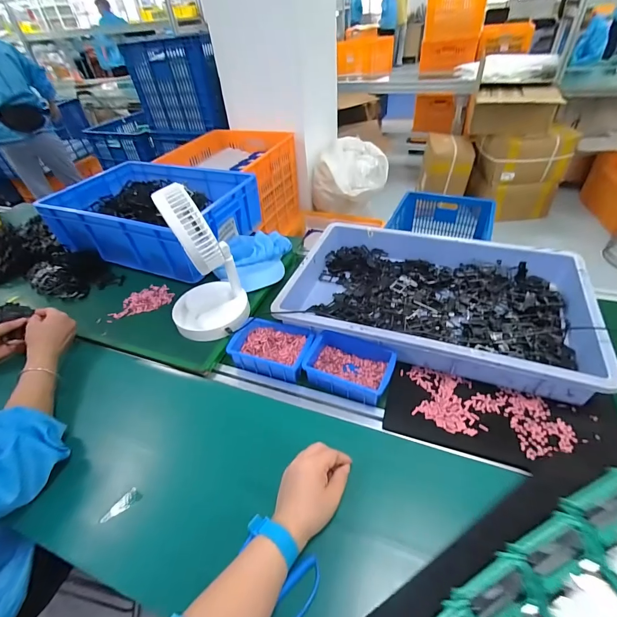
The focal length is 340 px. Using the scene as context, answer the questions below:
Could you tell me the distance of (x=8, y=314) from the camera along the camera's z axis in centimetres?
67.2

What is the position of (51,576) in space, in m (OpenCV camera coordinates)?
(-0.446, 0.466, 0.582)

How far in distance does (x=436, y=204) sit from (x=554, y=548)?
6.107 ft

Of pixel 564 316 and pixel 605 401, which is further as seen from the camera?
pixel 564 316

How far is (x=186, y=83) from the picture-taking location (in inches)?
57.89

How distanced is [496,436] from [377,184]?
1.284 metres

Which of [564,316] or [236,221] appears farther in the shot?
[236,221]

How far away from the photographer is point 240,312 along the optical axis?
2.352 ft

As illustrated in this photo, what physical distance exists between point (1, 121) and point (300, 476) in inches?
90.39

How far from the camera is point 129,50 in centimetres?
140.9

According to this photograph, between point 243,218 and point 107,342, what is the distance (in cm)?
45.4

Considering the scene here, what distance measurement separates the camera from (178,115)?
1632mm

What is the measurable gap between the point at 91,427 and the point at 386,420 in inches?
21.02

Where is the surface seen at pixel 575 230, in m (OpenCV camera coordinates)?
(1.693, -0.495, 2.130)

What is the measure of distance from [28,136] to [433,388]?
97.58 inches

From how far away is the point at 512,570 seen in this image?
0.333 meters

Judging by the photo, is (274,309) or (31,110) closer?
(274,309)

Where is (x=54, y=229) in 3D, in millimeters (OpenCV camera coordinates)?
(-674, -209, 889)

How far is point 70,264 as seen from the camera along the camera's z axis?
2.917ft

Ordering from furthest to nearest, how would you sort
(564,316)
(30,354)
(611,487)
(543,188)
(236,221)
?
(543,188), (236,221), (564,316), (30,354), (611,487)

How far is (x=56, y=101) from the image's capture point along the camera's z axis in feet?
6.714

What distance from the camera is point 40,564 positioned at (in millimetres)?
557

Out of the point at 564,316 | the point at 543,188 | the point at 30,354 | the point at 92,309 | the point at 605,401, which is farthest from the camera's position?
the point at 543,188
